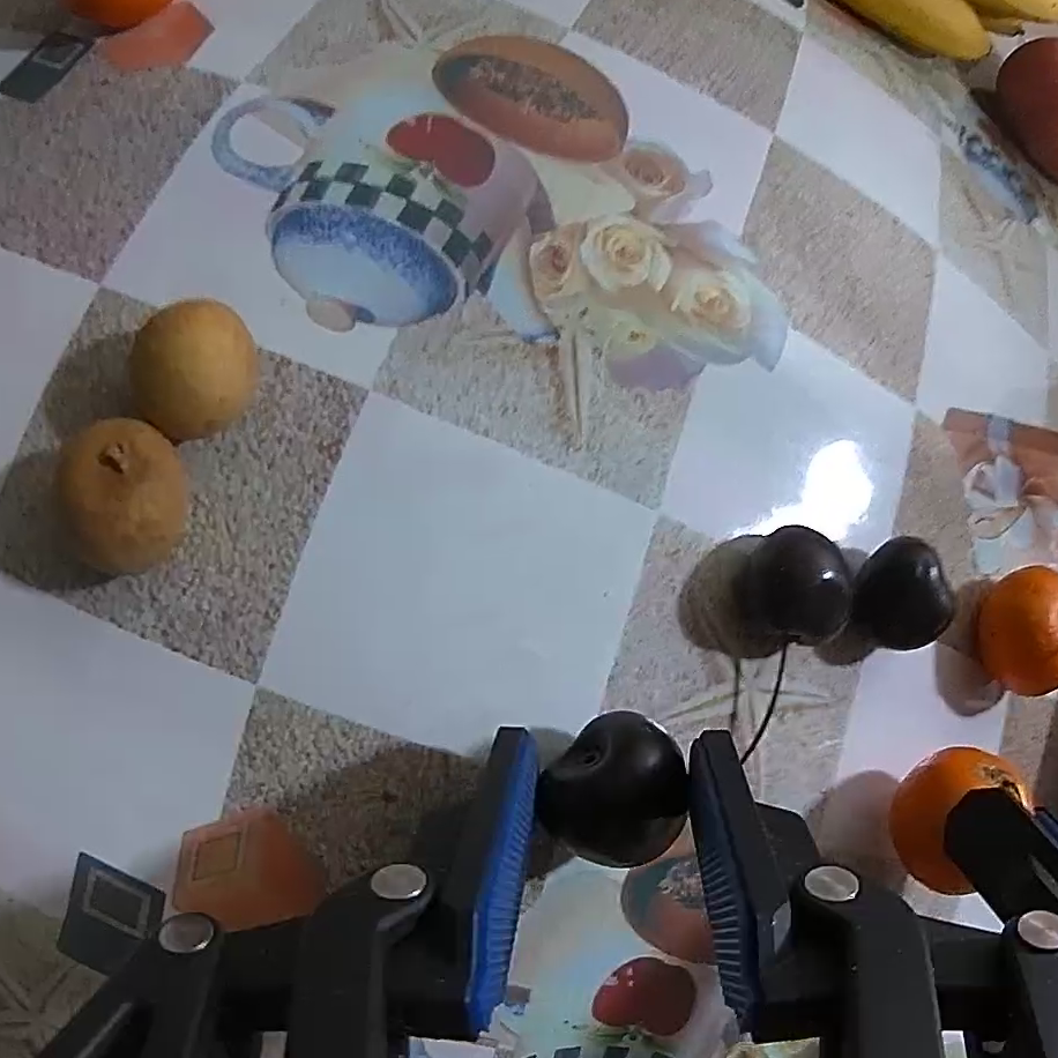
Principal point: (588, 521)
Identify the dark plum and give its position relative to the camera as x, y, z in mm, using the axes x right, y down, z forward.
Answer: (1, 39, 118)
